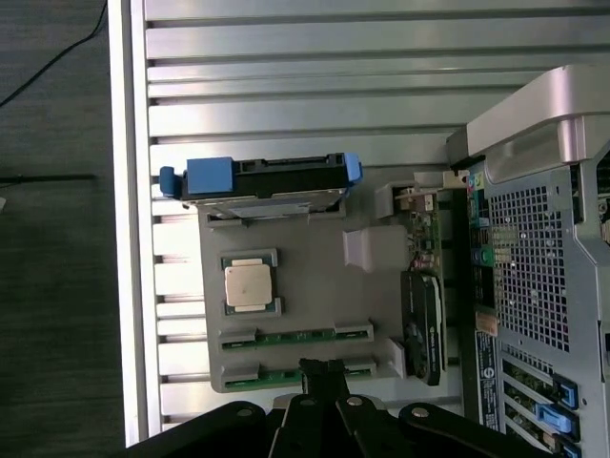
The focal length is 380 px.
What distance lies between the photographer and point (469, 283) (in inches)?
14.40

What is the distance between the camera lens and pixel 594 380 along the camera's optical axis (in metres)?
0.22

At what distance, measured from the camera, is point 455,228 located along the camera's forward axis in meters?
0.37

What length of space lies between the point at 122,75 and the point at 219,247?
20.2cm

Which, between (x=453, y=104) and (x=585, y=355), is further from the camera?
(x=453, y=104)

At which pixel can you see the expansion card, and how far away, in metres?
(424, 324), 0.302 metres

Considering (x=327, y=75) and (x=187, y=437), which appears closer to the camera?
(x=187, y=437)

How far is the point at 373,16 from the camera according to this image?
1.283 ft

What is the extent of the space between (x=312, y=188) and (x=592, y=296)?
176 mm

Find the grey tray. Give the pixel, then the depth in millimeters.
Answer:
(315, 277), 369 millimeters

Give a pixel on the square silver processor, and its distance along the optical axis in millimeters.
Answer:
(251, 284), 354 millimeters

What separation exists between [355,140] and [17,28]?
1448 millimetres

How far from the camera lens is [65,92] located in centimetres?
123.2

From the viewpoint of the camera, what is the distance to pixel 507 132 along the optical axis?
0.883 ft

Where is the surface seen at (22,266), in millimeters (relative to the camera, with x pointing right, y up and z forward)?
(-912, -108, 1201)

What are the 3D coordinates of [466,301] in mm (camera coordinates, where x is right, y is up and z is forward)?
(160, -67, 368)

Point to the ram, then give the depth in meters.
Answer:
(295, 336), 0.356 meters

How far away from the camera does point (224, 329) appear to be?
1.198ft

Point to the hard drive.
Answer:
[263, 181]

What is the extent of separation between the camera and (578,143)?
22.3cm

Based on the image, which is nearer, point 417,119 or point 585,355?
point 585,355

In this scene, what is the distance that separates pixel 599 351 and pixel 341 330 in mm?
193
